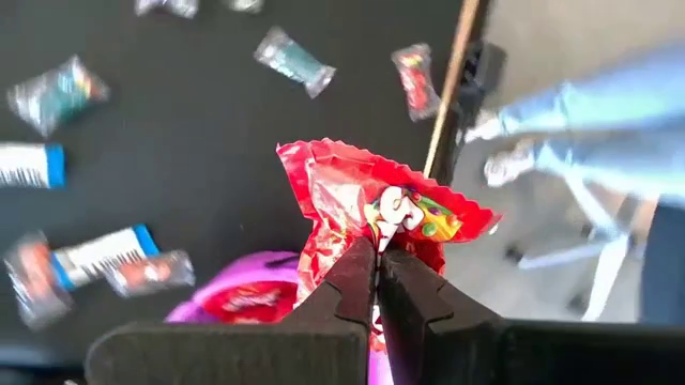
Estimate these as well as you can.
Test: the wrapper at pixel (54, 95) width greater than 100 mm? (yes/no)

no

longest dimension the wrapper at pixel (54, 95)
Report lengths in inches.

3.0 in

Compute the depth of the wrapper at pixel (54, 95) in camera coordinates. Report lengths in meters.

0.324 m

